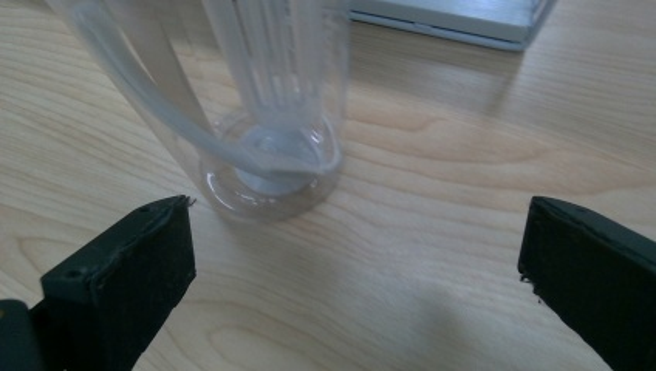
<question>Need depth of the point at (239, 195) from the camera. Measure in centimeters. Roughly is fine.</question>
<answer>about 16 cm</answer>
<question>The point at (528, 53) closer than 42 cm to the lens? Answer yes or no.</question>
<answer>yes</answer>
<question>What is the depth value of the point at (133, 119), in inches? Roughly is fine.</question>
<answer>about 8 in</answer>
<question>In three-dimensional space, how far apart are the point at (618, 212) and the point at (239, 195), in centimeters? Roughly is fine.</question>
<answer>about 17 cm</answer>
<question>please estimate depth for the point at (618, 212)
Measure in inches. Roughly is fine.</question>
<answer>about 6 in</answer>
